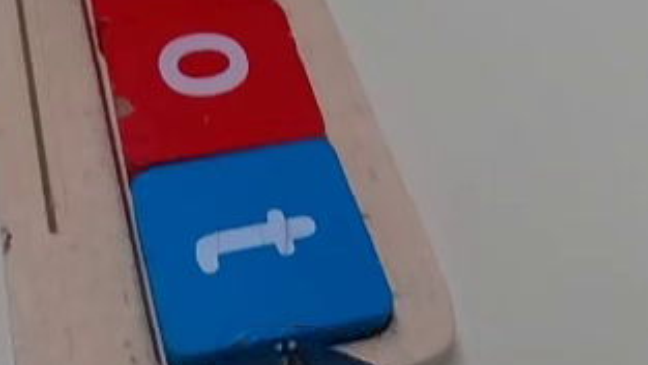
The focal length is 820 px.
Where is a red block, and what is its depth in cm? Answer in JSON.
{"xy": [208, 81], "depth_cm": 13.7}
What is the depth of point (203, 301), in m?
0.117
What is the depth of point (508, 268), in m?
0.133
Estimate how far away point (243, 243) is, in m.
0.122
